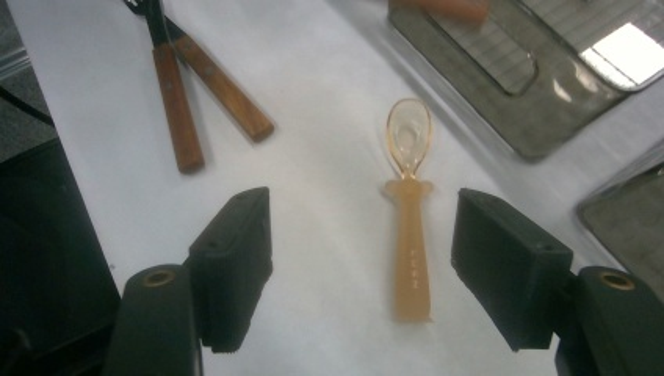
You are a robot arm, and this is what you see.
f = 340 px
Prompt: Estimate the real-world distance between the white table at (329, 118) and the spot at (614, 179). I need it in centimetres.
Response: That's roughly 17.8 cm.

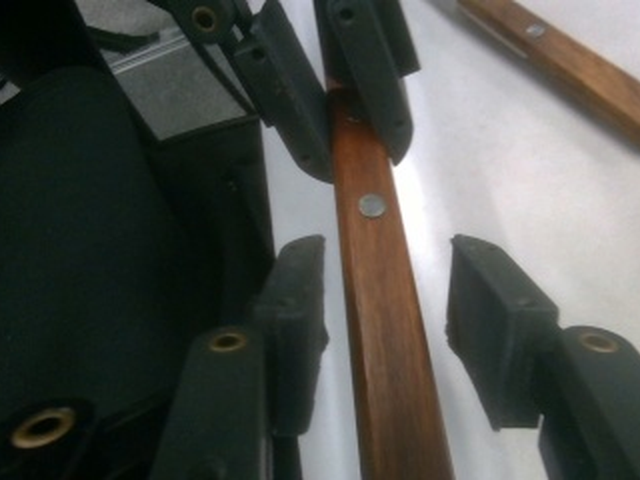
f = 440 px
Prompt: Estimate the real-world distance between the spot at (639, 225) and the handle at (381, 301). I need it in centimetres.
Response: That's roughly 10.4 cm.

